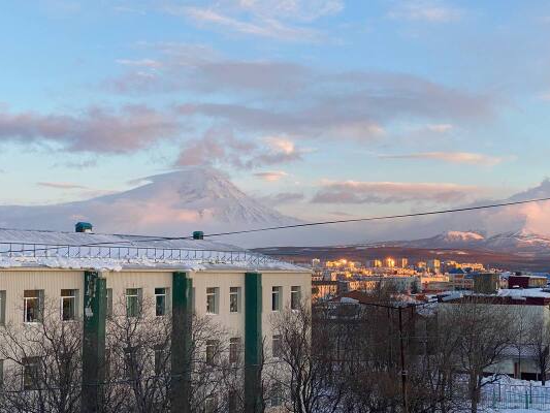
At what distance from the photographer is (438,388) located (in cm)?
4417

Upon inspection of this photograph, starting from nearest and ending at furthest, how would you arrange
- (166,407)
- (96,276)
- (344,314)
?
1. (166,407)
2. (96,276)
3. (344,314)

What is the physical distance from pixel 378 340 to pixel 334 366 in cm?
670

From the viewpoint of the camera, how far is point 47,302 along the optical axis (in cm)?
3524

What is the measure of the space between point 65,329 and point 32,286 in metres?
2.49

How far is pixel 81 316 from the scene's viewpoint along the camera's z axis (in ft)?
120

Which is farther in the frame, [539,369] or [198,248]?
[539,369]

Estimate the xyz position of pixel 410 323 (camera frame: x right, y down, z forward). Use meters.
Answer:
(11.58, 10.04, 65.32)

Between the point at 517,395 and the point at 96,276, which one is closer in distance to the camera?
the point at 96,276

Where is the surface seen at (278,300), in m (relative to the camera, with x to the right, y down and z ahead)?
(0.20, 6.13, 49.53)

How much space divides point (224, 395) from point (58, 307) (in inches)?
359

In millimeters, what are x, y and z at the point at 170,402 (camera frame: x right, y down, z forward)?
(-4465, 8380, 32709)

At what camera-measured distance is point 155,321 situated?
124 ft

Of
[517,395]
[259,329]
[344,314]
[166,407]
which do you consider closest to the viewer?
[166,407]

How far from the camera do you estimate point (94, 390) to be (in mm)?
31786

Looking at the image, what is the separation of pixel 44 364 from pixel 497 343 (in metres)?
37.9

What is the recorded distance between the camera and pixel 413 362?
5299 cm

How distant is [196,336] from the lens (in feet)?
130

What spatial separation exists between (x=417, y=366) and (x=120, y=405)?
26.3 m

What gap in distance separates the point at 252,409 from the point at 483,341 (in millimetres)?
25211

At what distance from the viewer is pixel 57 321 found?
1372 inches

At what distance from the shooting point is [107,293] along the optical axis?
38.6 meters

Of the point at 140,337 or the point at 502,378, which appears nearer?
the point at 140,337
